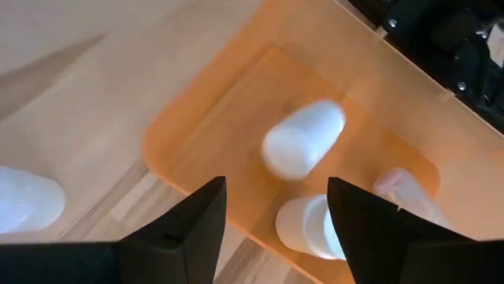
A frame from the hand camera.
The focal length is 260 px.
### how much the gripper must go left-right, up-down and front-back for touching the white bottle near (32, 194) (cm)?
Left 12.6 cm / down 1.5 cm / forward 1.7 cm.

